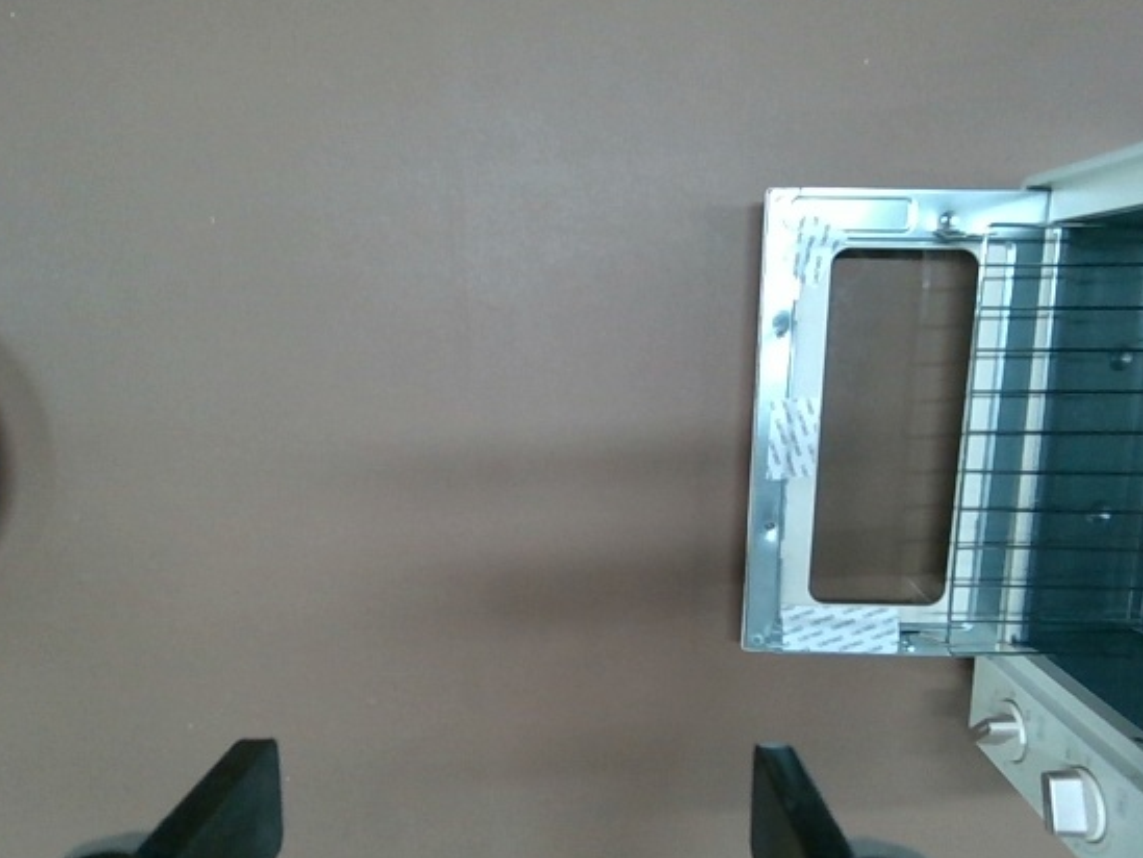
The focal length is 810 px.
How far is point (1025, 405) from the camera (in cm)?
48.6
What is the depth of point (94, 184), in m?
0.502
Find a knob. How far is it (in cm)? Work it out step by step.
Location: (1075, 800)
Edges: (1072, 769), (1077, 838)
Apparent size = √((1077 − 1072)² + (838 − 769)²) = 69 px
True size ≈ 3.3 cm
Depth = focal length × true size / apparent size = 810 × 3.3 / 69 = 38.7 cm
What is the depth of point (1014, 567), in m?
0.505
